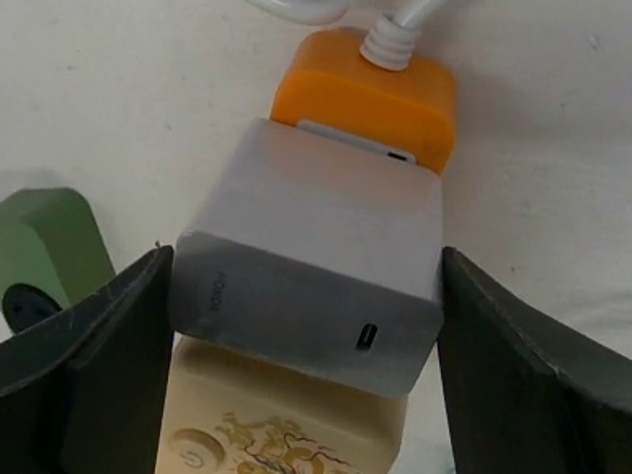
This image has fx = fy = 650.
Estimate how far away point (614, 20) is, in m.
0.165
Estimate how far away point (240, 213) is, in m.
0.131
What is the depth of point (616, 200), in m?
0.185
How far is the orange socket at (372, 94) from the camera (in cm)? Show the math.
True span ≈ 4.4 cm
Opposite edges: (290, 68), (456, 121)
Apparent span = √((456 - 290)² + (121 - 68)²) = 174 px
Distance = focal length · true span / apparent span = 650 · 4.4 / 174 = 16.4 cm
